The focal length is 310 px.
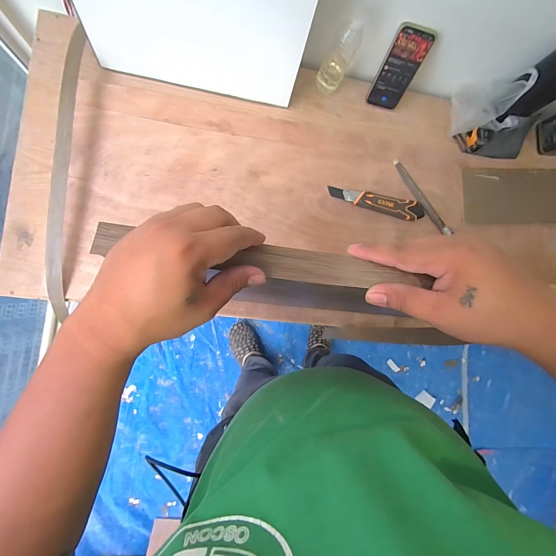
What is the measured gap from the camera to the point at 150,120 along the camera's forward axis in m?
0.65

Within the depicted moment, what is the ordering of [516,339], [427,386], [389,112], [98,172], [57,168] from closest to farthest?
[516,339] → [57,168] → [98,172] → [389,112] → [427,386]

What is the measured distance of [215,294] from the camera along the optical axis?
23.8 cm

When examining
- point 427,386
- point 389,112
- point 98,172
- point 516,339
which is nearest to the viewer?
point 516,339

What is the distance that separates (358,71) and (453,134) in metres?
0.28

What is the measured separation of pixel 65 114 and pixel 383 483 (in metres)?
0.74

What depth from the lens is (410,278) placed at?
0.885ft

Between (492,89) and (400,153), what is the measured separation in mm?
223

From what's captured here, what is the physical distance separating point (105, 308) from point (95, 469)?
0.16 meters

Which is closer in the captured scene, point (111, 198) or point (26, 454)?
point (26, 454)

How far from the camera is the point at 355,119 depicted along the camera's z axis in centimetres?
73.5

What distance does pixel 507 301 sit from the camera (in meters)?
0.21

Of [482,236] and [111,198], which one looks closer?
[111,198]

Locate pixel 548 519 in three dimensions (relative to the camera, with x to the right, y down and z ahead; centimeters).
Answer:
(121.0, 108.2, 136.9)

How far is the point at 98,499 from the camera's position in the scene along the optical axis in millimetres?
1135

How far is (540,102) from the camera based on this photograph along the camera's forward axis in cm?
66.6

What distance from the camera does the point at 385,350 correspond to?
52.50 inches

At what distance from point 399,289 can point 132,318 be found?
20.3cm

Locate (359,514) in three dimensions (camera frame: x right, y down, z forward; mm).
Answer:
(49, 141, 183)

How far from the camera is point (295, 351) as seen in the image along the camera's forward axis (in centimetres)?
128.0

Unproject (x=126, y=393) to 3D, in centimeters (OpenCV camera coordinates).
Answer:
(-57.9, 44.1, 116.8)

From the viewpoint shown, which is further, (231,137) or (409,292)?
(231,137)

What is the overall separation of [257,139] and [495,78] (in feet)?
1.77
